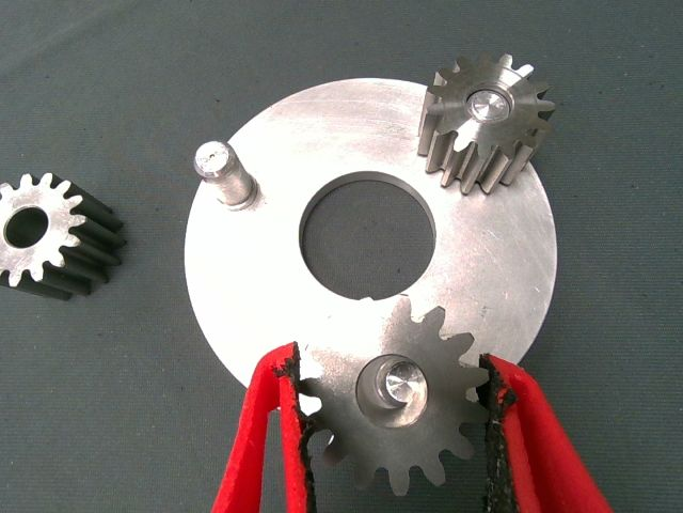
<question>how far away is the gear @ (485, 123) from the camera in this shot
Round it. Tell me briefly.</question>
<answer>It's about 5in away.</answer>
